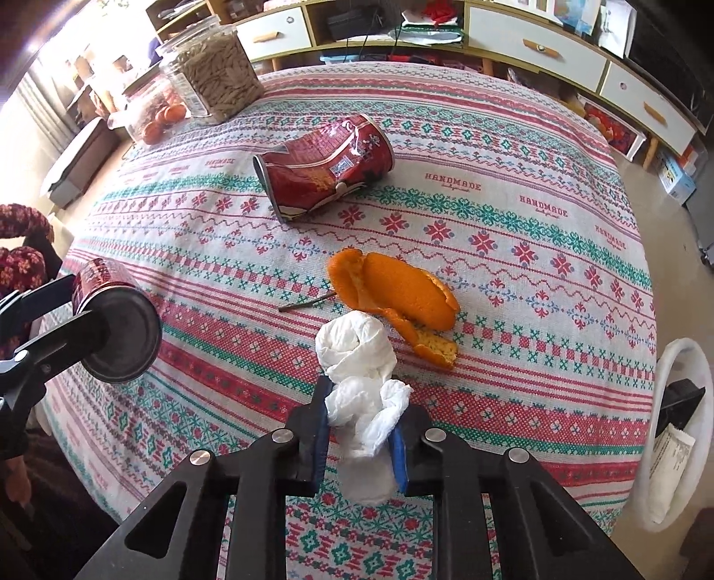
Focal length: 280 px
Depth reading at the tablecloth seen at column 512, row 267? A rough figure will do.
6 inches
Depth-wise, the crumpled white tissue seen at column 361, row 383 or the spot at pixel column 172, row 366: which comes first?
the crumpled white tissue seen at column 361, row 383
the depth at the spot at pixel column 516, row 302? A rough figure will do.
5 inches
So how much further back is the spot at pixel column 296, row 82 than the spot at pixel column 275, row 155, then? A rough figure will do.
4 inches
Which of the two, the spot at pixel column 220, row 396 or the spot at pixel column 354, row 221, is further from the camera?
the spot at pixel column 354, row 221
